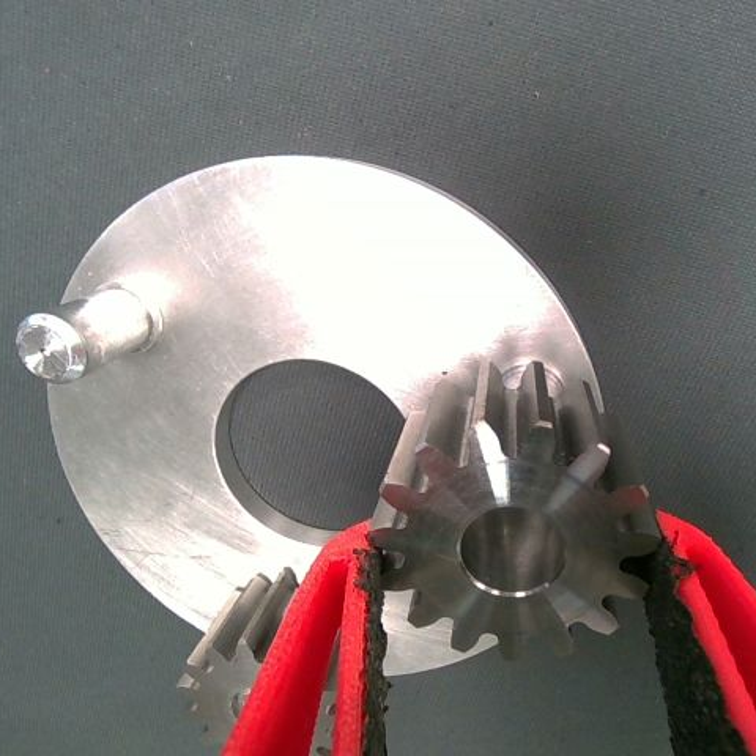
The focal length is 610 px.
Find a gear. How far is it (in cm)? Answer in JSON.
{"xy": [514, 512], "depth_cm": 8.4}
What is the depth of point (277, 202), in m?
0.127
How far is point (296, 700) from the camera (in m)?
0.067
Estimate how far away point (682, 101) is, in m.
0.118
